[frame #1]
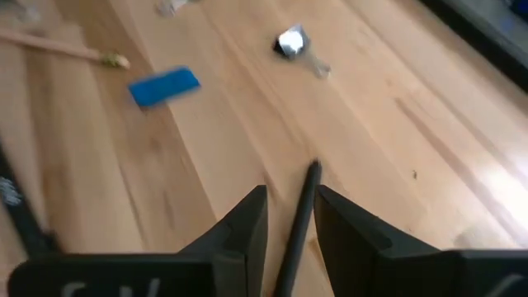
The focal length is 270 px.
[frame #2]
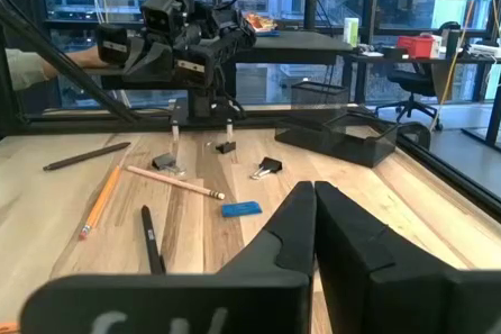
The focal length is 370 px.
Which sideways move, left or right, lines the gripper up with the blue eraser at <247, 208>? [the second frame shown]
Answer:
left
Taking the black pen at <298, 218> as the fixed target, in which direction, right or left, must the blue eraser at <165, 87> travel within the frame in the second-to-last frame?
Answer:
right
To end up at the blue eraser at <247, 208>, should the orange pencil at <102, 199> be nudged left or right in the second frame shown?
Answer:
right
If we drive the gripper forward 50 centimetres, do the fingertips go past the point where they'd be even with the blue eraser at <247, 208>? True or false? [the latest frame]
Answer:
true
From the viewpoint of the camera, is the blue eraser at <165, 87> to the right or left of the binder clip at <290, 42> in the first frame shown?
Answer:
left
